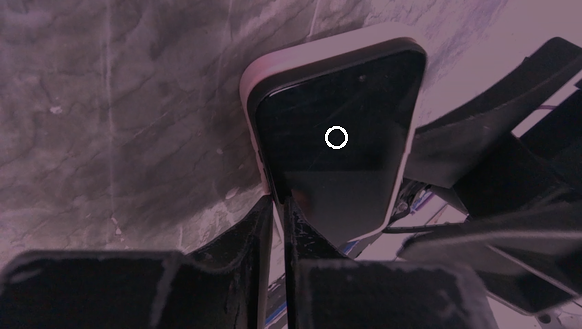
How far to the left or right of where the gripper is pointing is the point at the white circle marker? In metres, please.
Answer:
right 0.026m
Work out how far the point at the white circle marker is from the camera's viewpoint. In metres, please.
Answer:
about 0.130m
